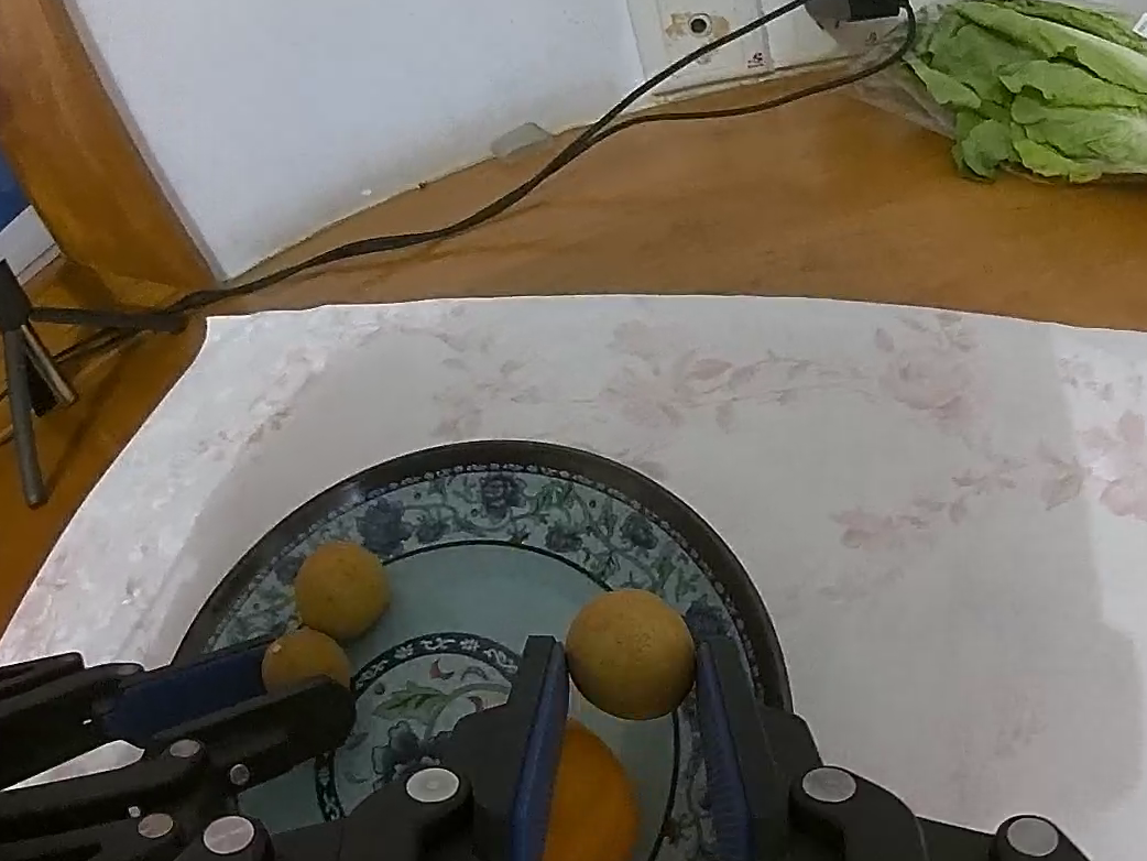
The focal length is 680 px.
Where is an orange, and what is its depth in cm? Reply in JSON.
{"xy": [593, 818], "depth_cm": 11.3}
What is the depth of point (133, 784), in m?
0.09
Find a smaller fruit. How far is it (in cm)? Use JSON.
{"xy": [305, 658], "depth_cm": 15.3}
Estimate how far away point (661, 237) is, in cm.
29.3
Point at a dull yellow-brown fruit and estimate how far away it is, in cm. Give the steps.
Location: (632, 653)
Edges: (630, 588), (630, 720)
Apparent size = 720 - 588 = 132 px
Actual size ≈ 2.4 cm
Depth = focal length · actual size / apparent size = 680 · 2.4 / 132 = 12.4 cm
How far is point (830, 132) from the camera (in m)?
0.33
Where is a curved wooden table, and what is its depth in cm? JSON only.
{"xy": [745, 229], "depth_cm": 28.3}
